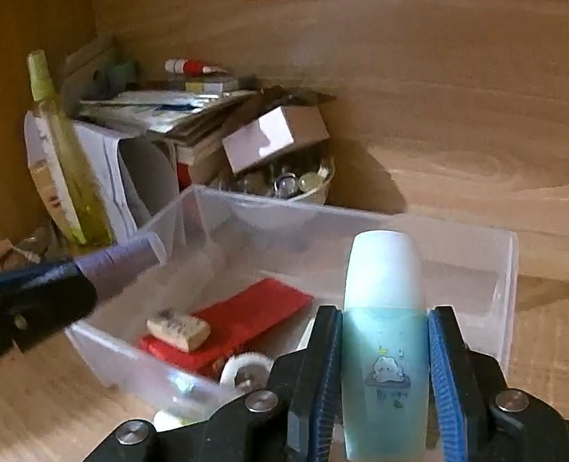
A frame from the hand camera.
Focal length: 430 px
is point (47,133) further away than 200 millimetres from cam
yes
Which sits in front relative to the camera, point (357,285) or point (326,430)?
point (326,430)
I need the actual distance from point (294,254) to point (396,136), not the on-screen one.
147 millimetres
How far away from the viewer does point (421,286) sit?
123 millimetres
how far away is point (145,145) from point (47,133)
108 millimetres
